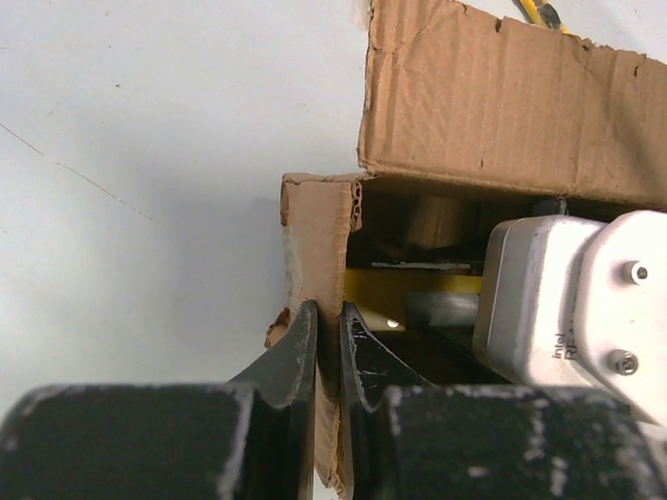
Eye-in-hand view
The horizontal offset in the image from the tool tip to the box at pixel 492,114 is 5 cm to the right.
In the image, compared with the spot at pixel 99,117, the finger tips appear lower.
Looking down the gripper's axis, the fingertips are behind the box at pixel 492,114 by 3 cm.
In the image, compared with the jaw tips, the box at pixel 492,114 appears higher.
